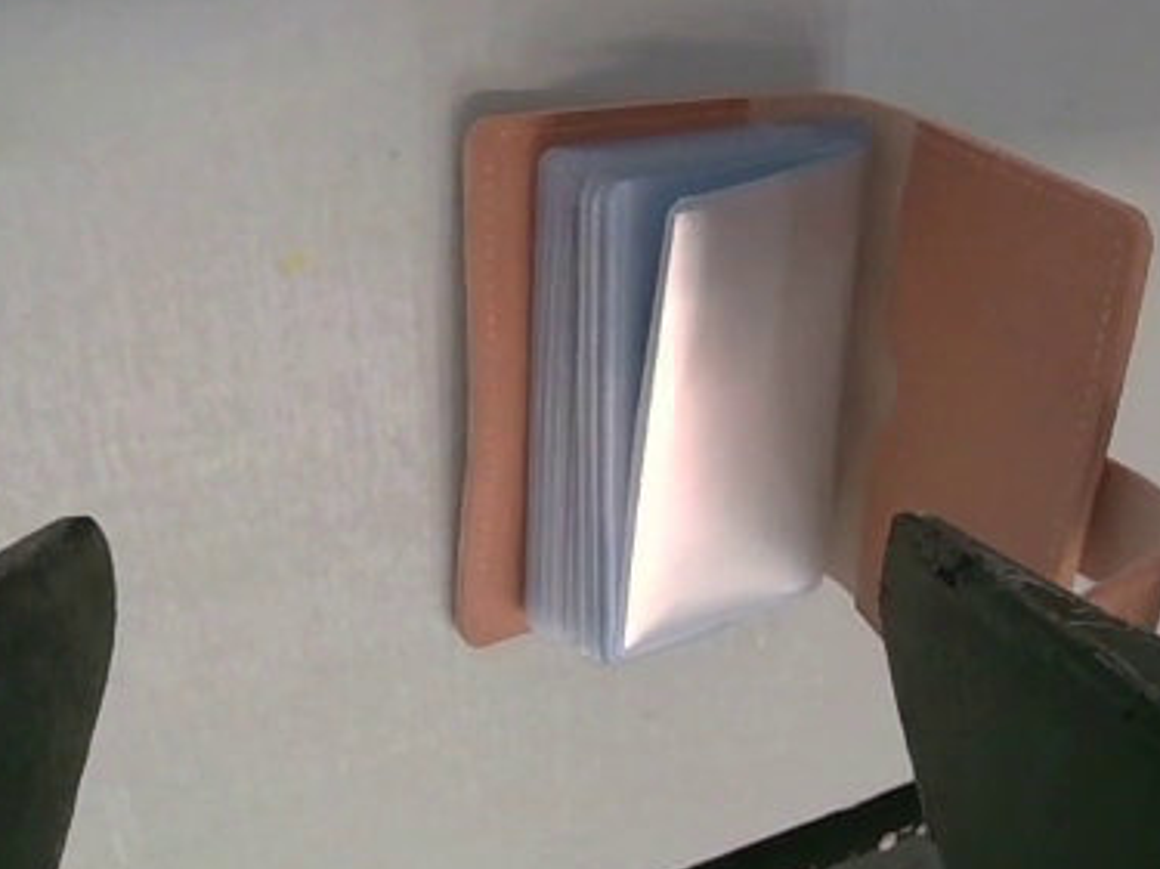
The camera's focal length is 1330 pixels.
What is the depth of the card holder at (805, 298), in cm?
22.4
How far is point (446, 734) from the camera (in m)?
0.27
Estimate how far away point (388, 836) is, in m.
0.28
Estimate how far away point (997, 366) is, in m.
0.23
